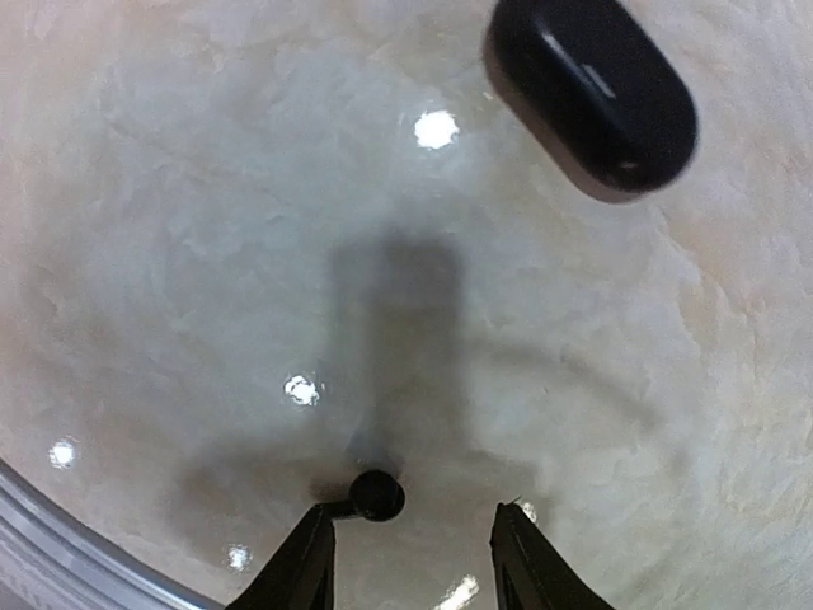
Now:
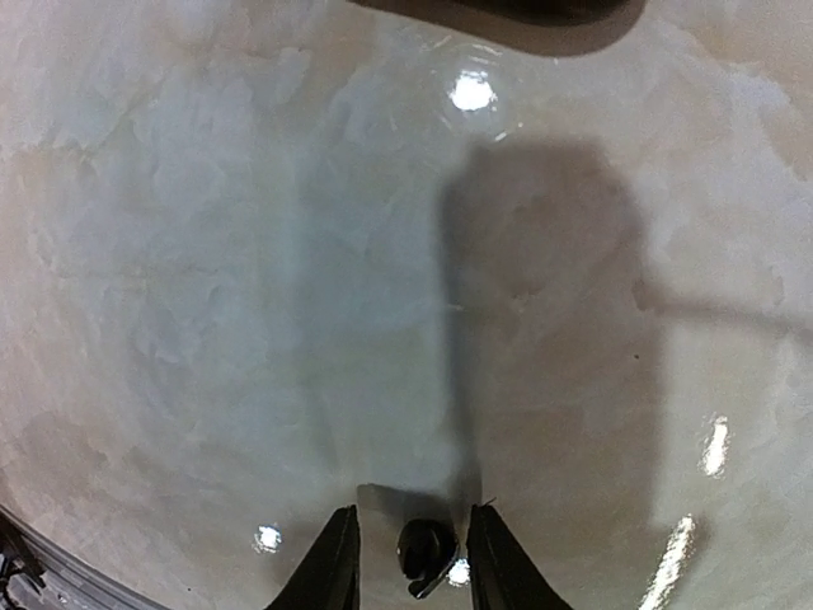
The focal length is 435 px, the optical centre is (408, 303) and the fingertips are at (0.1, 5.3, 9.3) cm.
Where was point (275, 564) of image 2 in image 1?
[185, 464]
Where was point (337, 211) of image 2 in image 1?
[410, 213]
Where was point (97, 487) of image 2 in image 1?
[26, 334]
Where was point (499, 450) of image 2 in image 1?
[433, 419]
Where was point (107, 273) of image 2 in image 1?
[174, 152]
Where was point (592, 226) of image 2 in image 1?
[556, 300]
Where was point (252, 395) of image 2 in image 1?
[260, 309]
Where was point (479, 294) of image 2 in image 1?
[473, 310]
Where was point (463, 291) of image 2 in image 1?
[464, 304]
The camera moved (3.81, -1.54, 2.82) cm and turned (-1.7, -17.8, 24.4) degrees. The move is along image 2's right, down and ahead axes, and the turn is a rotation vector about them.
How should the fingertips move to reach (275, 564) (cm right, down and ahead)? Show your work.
Match in image 1: (185, 464)
Lens distortion: large, but it has little effect on this depth
Corrected for the turn = (185, 464) rotated by (1.7, 17.8, -24.4) degrees = (408, 482)
Shift in x = 408 - 275 = 133 px
Pixels from centre = 408 - 408 = 0 px
Depth = (focal length × move right - pixels from centre × move ahead) / shift = (435 × 3.81 - 0 × 2.82) / 133 = (1657.35 - 0) / 133 = 1657.35 / 133 = 12.5 cm
Right of the camera ≈ -4.6 cm
Down from the camera ≈ 8.9 cm
From the fingertips = (right, down, depth) - fingertips = (-4.6, 8.9, 12.5) - (0.1, 5.3, 9.3) = (-4.7, 3.6, 3.2) cm
Would the fingertips close on that exact spot? no
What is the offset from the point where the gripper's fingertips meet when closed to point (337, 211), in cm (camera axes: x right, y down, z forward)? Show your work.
Match in image 1: (410, 213)
Lens distortion: small
Corrected for the turn = (410, 213) rotated by (1.7, 17.8, -24.4) degrees = (503, 174)
Shift in x = 503 - 337 = 166 px
Pixels from centre = 503 - 408 = 95 px
Depth = (focal length × move right - pixels from centre × move ahead) / shift = (435 × 3.81 - 95 × 2.82) / 166 = (1657.35 - 267.9) / 166 = 1389.45 / 166 = 8.4 cm
Right of the camera = (x - centre x) × depth / focal length = (337 - 408) × 8.4 / 435 = -1.4 cm
Down from the camera = (y - centre y) × depth / focal length = (211 - 303) × 8.4 / 435 = -1.8 cm
From the fingertips = (right, down, depth) - fingertips = (-1.4, -1.8, 8.4) - (0.1, 5.3, 9.3) = (-1.5, -7.1, -0.9) cm
Would the fingertips close on that exact spot? no
